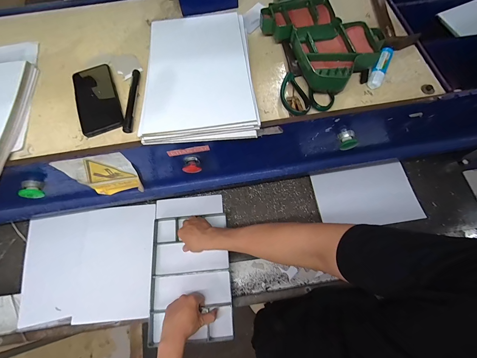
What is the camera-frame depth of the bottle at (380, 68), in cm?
44.5
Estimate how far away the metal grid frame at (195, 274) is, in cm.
60.5
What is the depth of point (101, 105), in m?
0.444
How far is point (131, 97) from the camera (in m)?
0.437
